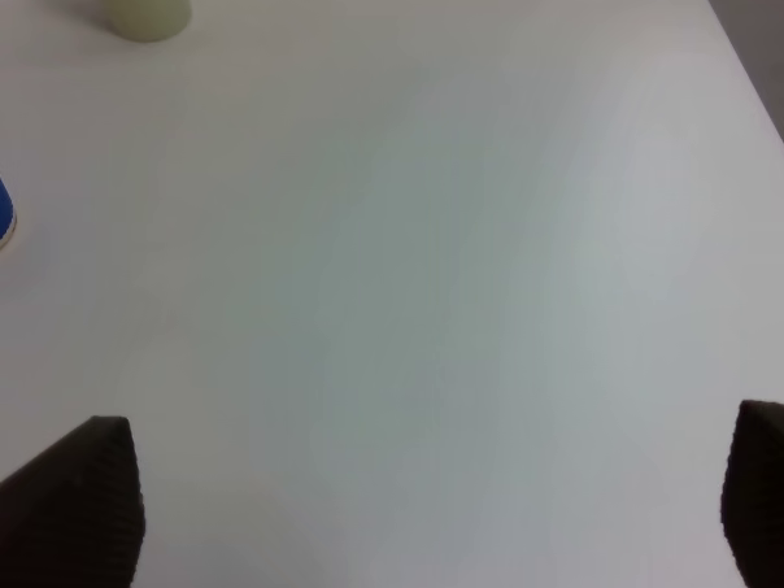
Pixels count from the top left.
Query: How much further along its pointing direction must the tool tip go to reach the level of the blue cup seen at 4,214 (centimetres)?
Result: 28.5 centimetres
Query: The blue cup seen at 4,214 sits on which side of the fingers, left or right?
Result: left
